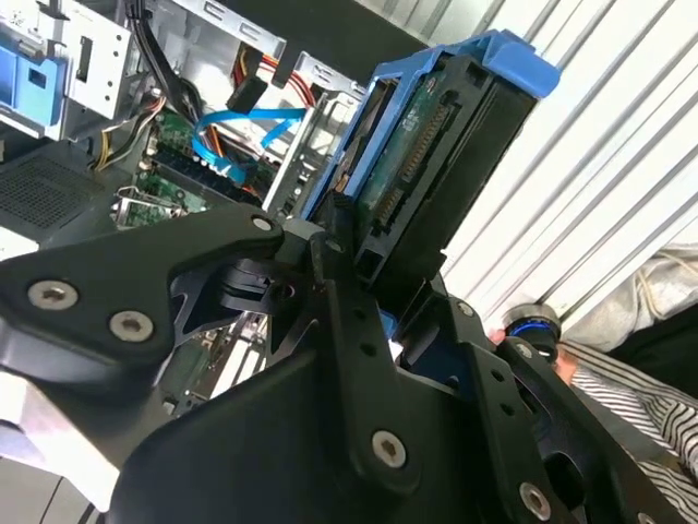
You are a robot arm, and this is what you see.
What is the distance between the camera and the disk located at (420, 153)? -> 118mm.
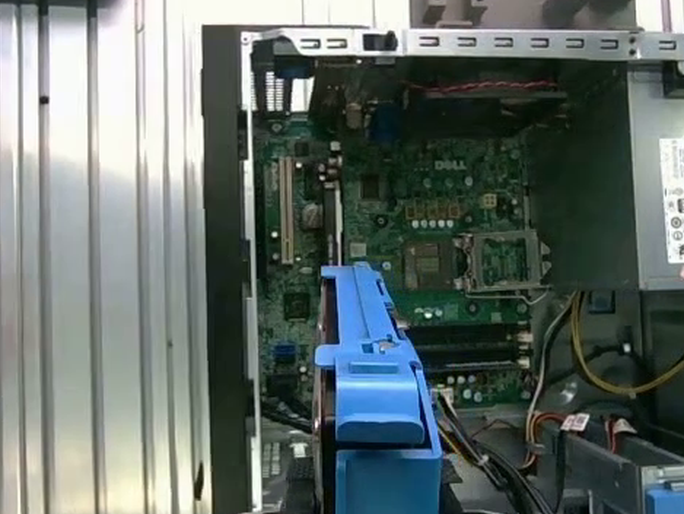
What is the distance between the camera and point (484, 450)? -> 432mm.
